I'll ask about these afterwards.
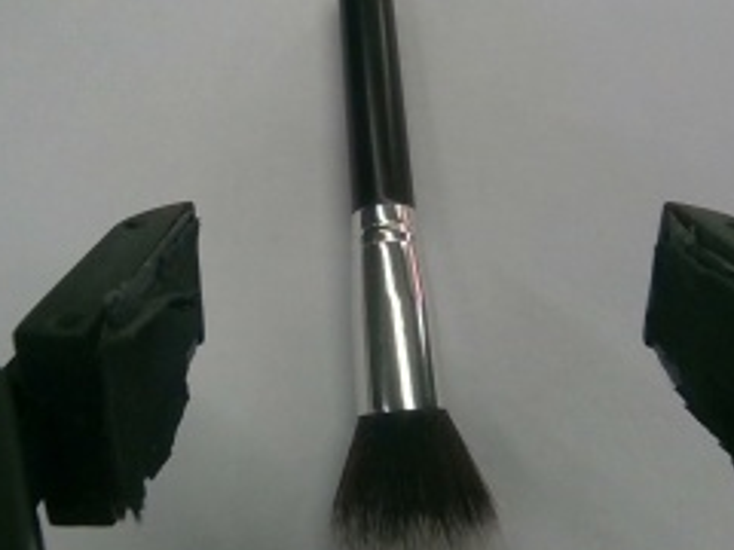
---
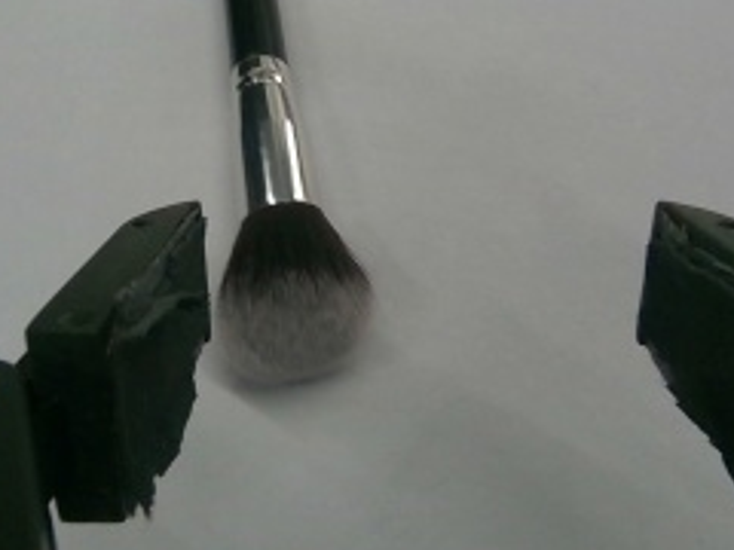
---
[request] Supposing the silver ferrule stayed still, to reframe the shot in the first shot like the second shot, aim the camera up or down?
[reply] Down.
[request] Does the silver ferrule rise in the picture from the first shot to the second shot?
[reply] Yes.
